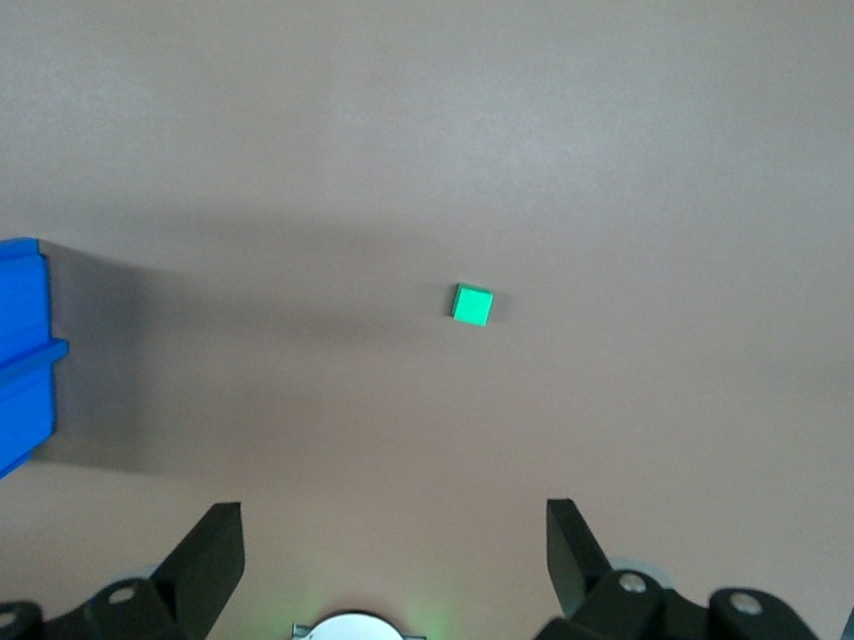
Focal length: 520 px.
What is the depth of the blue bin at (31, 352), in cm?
60.2
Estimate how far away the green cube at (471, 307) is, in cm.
56.3
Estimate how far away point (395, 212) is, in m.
0.56
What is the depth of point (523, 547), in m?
0.69
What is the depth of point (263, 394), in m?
0.62
